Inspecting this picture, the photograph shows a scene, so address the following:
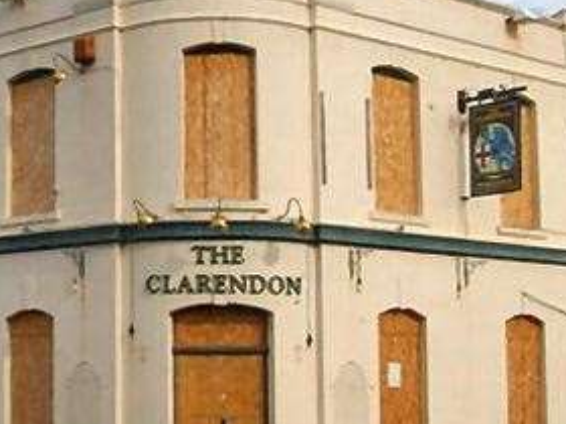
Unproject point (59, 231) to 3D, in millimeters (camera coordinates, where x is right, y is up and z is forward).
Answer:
(-3037, -260, 18556)

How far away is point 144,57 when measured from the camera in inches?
718

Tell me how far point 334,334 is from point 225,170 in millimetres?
2613

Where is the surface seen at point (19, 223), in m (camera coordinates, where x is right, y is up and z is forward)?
(-3.70, -0.15, 19.10)

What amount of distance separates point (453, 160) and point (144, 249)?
5296 millimetres

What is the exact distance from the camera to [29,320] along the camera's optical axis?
19104 millimetres

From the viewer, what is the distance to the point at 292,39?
18.6 meters

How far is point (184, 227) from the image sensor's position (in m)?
17.7

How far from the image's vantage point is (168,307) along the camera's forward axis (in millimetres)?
17718

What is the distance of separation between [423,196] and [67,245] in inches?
206

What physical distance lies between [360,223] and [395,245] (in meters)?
0.70

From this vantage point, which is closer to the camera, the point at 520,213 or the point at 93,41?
the point at 93,41

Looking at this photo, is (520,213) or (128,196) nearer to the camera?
(128,196)

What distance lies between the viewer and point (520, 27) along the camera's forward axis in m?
22.2

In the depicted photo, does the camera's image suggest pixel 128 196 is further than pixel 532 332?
No

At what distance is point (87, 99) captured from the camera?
18.5 m

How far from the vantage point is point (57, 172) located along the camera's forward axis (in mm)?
18821

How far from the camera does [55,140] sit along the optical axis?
62.2 ft

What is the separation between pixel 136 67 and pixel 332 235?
3441 millimetres

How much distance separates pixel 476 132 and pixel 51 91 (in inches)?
244

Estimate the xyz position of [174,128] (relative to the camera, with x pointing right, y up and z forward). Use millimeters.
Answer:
(-1416, 1104, 18030)
